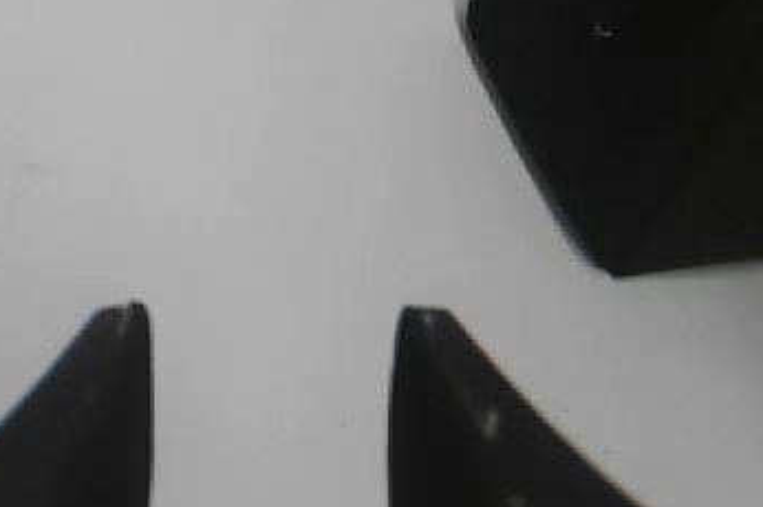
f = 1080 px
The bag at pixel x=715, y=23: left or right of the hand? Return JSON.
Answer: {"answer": "right"}
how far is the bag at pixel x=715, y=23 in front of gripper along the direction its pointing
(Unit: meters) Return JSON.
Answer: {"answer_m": 0.253}
